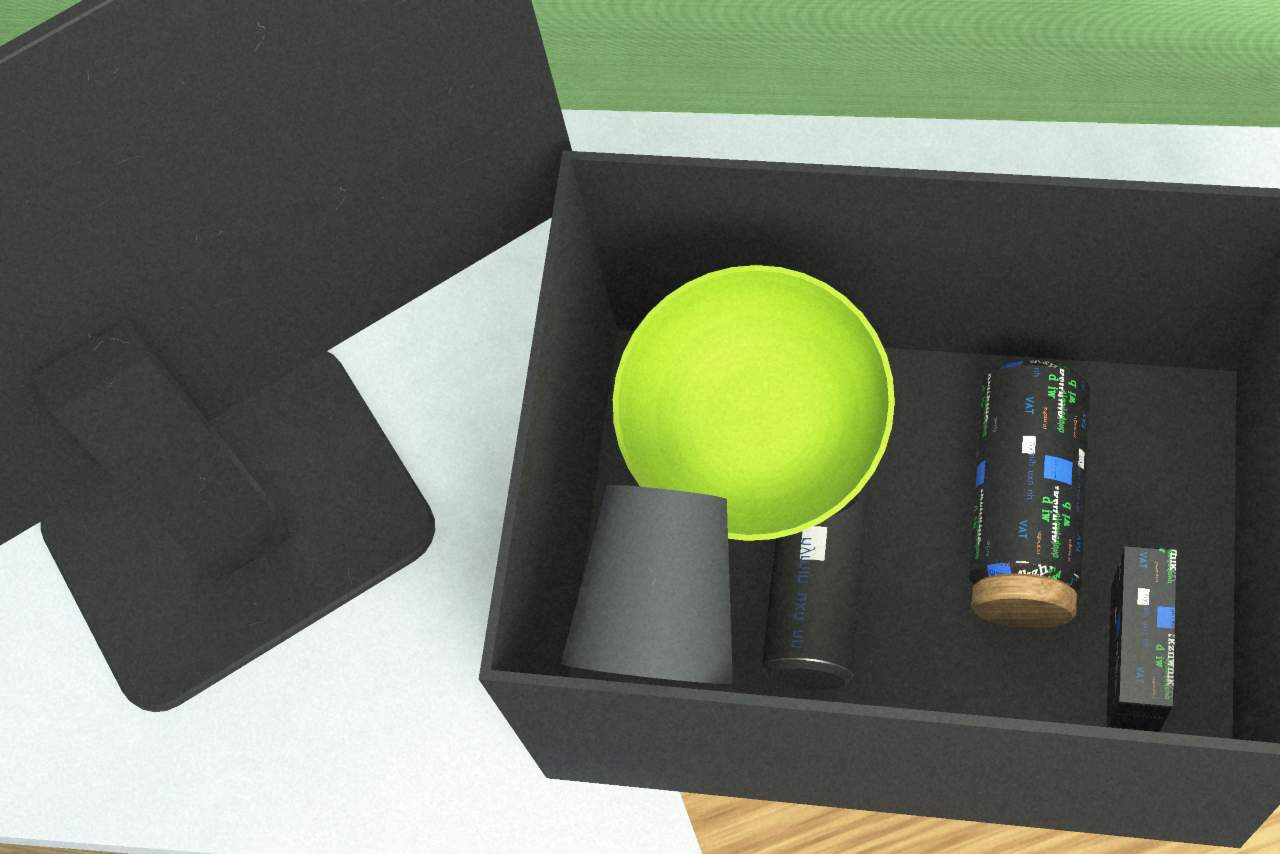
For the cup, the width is seventy-three millimetres.
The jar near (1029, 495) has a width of sixty-four millimetres.
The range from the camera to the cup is nine hundred fifty-seven millimetres.
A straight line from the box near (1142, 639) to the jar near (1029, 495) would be one hundred six millimetres long.
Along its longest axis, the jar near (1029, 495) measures one hundred fifty-seven millimetres.
